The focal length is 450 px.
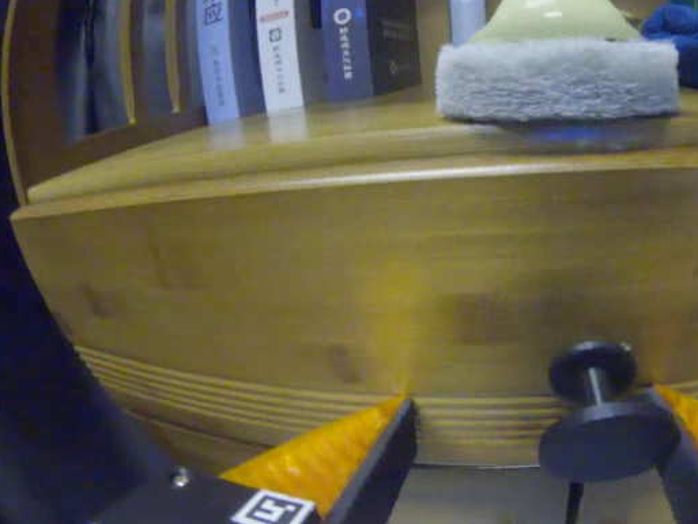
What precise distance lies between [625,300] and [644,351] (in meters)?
0.026

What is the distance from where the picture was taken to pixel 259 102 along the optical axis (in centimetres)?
34.1

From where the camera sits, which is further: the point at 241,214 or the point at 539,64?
the point at 241,214

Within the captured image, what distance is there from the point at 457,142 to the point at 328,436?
0.343 ft

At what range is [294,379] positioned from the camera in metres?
0.172

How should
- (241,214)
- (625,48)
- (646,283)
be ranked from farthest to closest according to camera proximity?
1. (241,214)
2. (646,283)
3. (625,48)

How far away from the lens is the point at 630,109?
0.301ft

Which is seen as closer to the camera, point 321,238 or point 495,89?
point 495,89

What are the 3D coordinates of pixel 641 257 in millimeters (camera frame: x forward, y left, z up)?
(105, -81, 0)

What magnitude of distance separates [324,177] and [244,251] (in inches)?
1.69

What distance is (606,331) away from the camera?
120mm

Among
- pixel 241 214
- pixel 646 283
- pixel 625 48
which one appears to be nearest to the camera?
pixel 625 48

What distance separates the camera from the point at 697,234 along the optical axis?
9.6cm

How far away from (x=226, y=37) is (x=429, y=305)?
0.975 ft

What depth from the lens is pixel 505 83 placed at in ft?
0.330

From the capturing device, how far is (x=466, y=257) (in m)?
0.124

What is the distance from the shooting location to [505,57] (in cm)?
9.9

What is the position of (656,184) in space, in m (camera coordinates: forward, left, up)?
(0.094, -0.079, 0.023)

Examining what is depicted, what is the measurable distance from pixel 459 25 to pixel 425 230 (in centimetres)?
29.0

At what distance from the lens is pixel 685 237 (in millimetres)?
98

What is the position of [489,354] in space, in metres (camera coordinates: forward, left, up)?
(0.137, -0.044, -0.035)

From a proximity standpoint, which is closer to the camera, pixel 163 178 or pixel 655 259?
pixel 655 259
